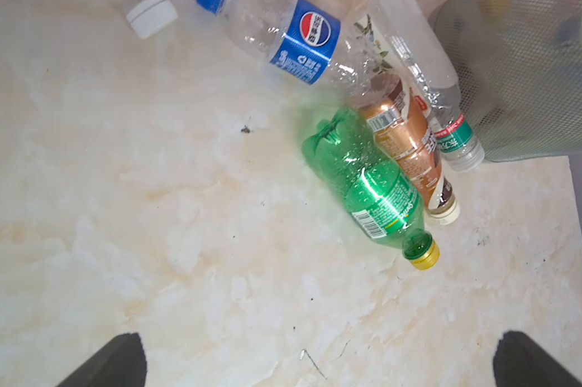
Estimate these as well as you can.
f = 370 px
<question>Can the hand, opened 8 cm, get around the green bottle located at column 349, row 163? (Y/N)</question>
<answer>Y</answer>
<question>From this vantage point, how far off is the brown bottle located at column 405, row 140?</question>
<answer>34.2 cm</answer>
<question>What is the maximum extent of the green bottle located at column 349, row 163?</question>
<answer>16.5 cm</answer>
